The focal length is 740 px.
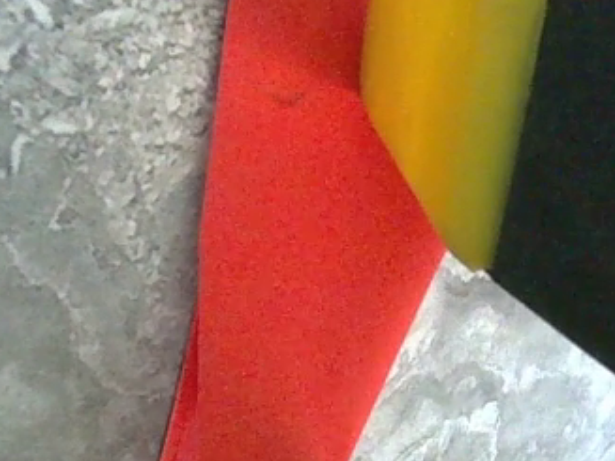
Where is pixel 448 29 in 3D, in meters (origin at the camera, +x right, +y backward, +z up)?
(0.013, -0.067, 0.018)

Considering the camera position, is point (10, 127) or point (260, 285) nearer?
point (10, 127)

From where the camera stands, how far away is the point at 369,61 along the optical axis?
0.296 ft

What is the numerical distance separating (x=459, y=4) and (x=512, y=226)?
0.020 metres

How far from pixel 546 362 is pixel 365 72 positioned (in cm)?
10.7

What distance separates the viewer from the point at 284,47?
89 millimetres

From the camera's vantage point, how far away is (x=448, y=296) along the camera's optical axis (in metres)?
0.134

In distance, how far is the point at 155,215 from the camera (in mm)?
83

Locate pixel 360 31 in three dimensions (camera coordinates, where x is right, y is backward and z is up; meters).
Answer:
(0.007, -0.095, 0.025)

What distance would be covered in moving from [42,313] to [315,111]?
0.041 m

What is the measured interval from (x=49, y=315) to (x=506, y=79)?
49 millimetres

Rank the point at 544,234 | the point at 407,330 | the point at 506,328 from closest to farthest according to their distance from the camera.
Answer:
1. the point at 544,234
2. the point at 407,330
3. the point at 506,328

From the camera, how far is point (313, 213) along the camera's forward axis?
0.316 feet

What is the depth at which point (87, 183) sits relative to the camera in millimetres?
76

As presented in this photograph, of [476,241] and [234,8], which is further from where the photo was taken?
[234,8]

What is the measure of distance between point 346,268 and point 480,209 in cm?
4.0

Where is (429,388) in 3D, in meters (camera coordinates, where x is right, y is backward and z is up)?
(0.022, -0.134, -0.029)

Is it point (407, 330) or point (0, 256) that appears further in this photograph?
point (407, 330)

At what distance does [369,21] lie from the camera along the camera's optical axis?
9.1cm

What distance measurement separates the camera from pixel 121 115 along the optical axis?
0.078 m

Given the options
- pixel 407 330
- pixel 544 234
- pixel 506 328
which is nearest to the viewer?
pixel 544 234

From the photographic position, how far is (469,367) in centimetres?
14.4
